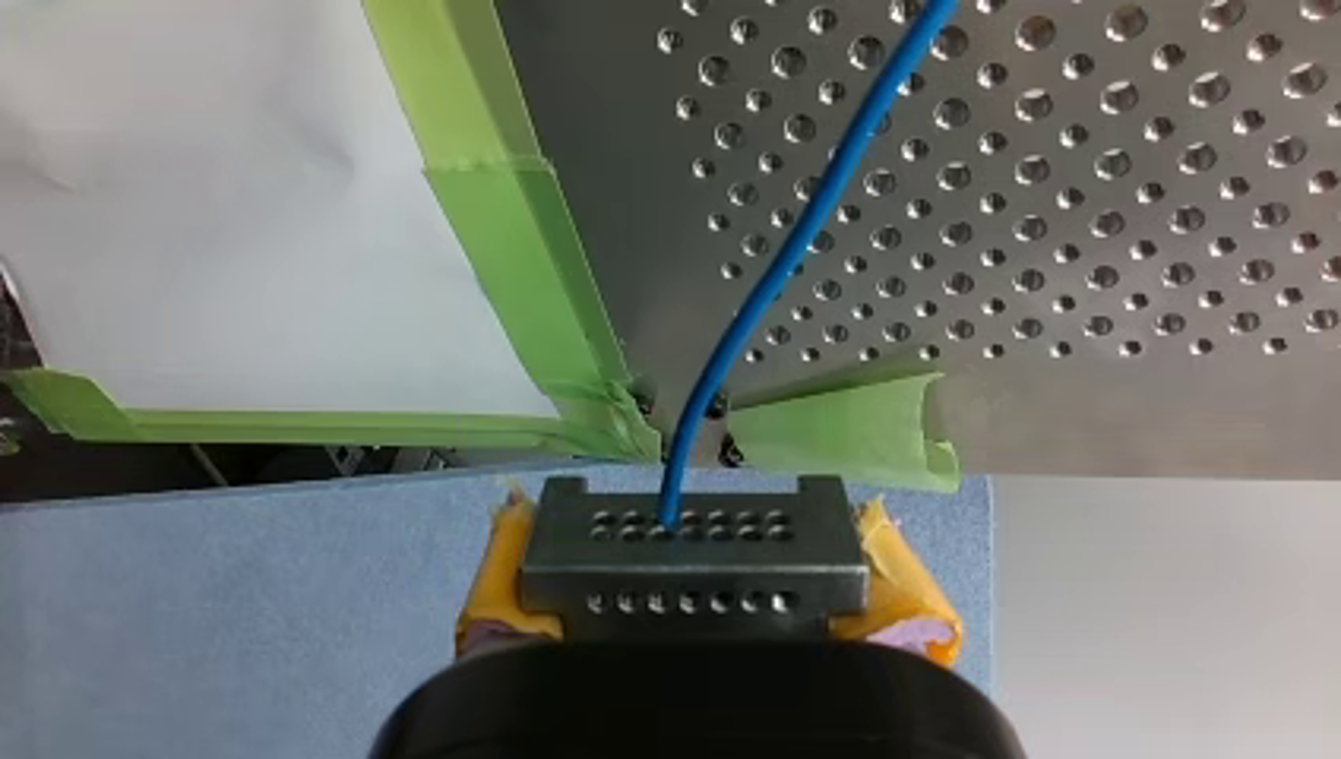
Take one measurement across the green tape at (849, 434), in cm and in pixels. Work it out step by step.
True size ≈ 7.0 cm
Opposite edges: (752, 461), (924, 434)
Size in the image = √((924 − 752)² + (461 − 434)²) = 174 px
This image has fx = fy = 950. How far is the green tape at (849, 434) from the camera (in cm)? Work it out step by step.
Distance = focal length × true size ÷ size in the image = 950 × 7.0 ÷ 174 = 38.2 cm
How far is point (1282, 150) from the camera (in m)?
0.24
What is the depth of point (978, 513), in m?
0.41
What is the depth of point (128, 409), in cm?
47.9
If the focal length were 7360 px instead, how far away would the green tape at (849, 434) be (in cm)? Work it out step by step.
Distance = focal length × true size ÷ size in the image = 7360 × 7.0 ÷ 174 = 296.1 cm
